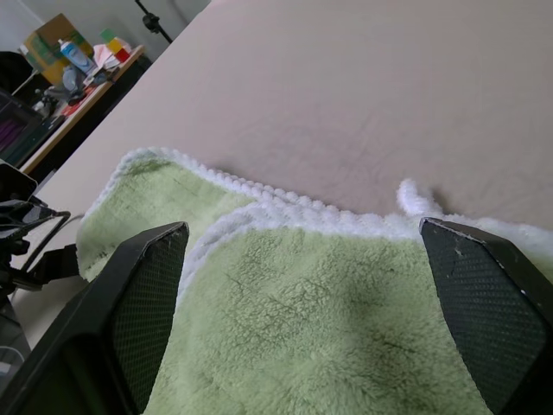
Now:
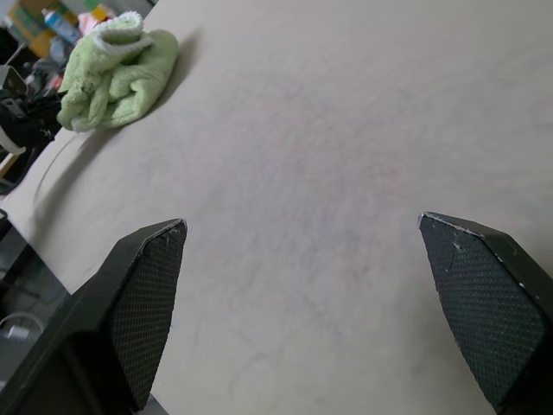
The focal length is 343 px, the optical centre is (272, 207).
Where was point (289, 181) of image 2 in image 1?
hidden
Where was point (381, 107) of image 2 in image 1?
[495, 193]
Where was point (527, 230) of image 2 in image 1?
out of view
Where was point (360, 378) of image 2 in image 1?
out of view
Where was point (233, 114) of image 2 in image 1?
[272, 174]
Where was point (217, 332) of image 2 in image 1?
out of view
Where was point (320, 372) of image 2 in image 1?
out of view
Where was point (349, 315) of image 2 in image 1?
out of view
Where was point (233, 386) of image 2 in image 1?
out of view
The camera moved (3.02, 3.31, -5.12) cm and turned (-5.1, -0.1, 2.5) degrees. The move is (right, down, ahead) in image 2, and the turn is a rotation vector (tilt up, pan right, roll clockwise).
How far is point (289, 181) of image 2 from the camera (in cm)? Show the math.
Match in image 1: hidden, so can't triangulate
Estimated depth ≈ 19.7 cm
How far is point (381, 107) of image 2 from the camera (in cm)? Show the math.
Match in image 1: (495, 193)
Lens distortion: small
With the camera's turn undone = (495, 193) rotated by (5.1, 0.1, -2.5) degrees = (496, 152)
Shift in x = 496 - 381 = 115 px
Pixels from centre = 496 - 272 = 224 px
Depth = (focal length · move right - pixels from centre · move ahead) / shift = (343 · 3.02 - 224 · (-5.12)) / 115 = (1035.86 - (-1146.88)) / 115 = 2182.74 / 115 = 19.0 cm
